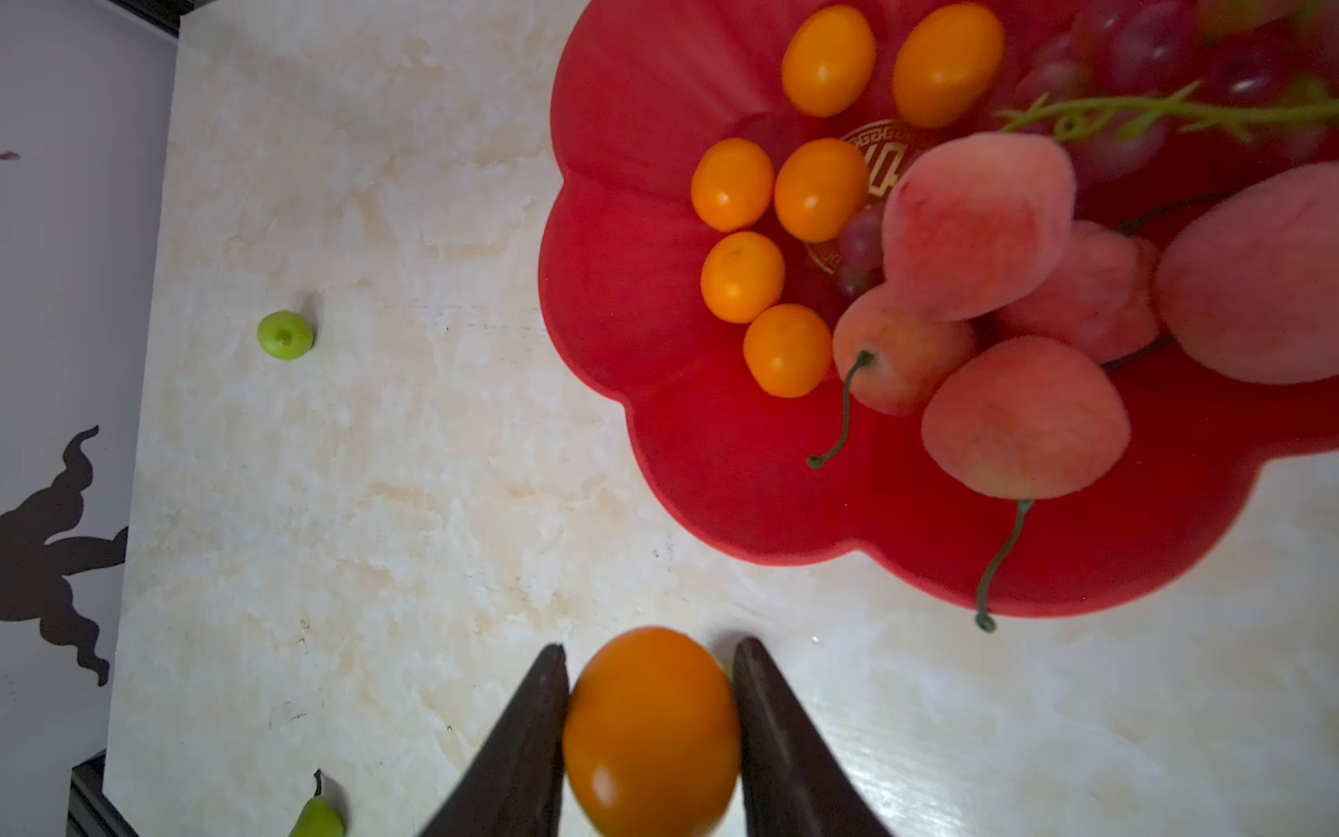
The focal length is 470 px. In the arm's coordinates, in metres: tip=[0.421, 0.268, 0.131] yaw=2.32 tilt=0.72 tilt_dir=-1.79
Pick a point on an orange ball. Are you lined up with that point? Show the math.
Orange ball: at (653, 716)
Where the gripper would land, going straight down: (647, 665)
Gap right in the image ≈ 0.009 m
Gap up in the image ≈ 0.000 m
Image right, in the arm's axes = (cos(yaw), sin(yaw)) = (cos(2.32), sin(2.32)) = (-0.681, 0.732)
Image up, in the arm's axes = (-sin(yaw), cos(yaw)) = (-0.732, -0.681)
Move = gap right × image right + gap up × image up = 0.009 × (-0.681, 0.732) + 0.000 × (-0.732, -0.681) = (-0.006, 0.007) m
Target = tip + move = (0.421, 0.268) + (-0.006, 0.007) = (0.415, 0.275) m
Length of the move = √((-0.006)² + 0.007²) = 0.009 m
Lined up (within 0.02 m)? 0.009 < 0.02, so yes
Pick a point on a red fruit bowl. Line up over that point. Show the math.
Red fruit bowl: at (667, 82)
Where the gripper would land, going straight down: (647, 665)
Gap right in the image ≈ -0.028 m, ignoring height (the point only appears right of the landing spot because of the viewpoint)
Gap up in the image ≈ 0.183 m
Image right, in the arm's axes = (cos(yaw), sin(yaw)) = (cos(2.32), sin(2.32)) = (-0.681, 0.732)
Image up, in the arm's axes = (-sin(yaw), cos(yaw)) = (-0.732, -0.681)
Move = gap right × image right + gap up × image up = -0.028 × (-0.681, 0.732) + 0.183 × (-0.732, -0.681) = (-0.115, -0.145) m
Target = tip + move = (0.421, 0.268) + (-0.115, -0.145) = (0.306, 0.123) m
Length of the move = √((-0.115)² + (-0.145)²) = 0.185 m
Lined up before moving (within 0.02 m)? 0.185 ≥ 0.02, so no
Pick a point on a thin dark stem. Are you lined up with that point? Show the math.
Thin dark stem: at (1025, 503)
Where the gripper would land, going straight down: (647, 665)
Gap right in the image ≈ 0.080 m
Gap up in the image ≈ 0.026 m
Image right, in the arm's axes = (cos(yaw), sin(yaw)) = (cos(2.32), sin(2.32)) = (-0.681, 0.732)
Image up, in the arm's axes = (-sin(yaw), cos(yaw)) = (-0.732, -0.681)
Move = gap right × image right + gap up × image up = 0.080 × (-0.681, 0.732) + 0.026 × (-0.732, -0.681) = (-0.074, 0.041) m
Target = tip + move = (0.421, 0.268) + (-0.074, 0.041) = (0.347, 0.309) m
Length of the move = √((-0.074)² + 0.041²) = 0.085 m
Lined up (within 0.02 m)? 0.085 ≥ 0.02, so no
